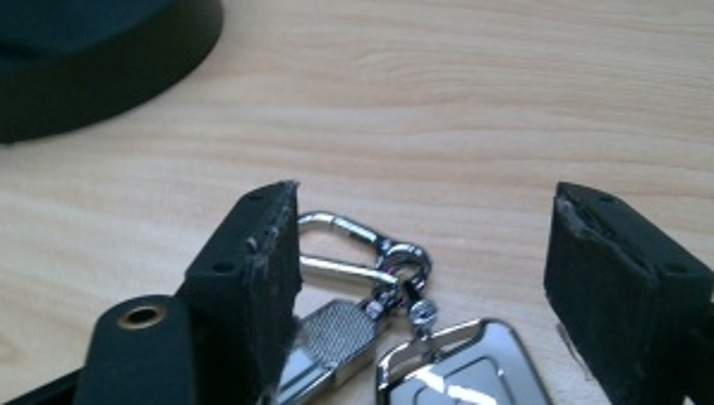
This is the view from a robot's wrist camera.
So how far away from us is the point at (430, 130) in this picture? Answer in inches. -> approximately 7.5 in
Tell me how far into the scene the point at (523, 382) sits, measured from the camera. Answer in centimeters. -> approximately 11.0 cm
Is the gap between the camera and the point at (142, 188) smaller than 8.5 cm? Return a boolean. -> false
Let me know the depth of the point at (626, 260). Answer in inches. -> approximately 2.9 in
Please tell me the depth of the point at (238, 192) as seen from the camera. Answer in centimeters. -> approximately 17.4 cm
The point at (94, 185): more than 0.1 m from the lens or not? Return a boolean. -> true
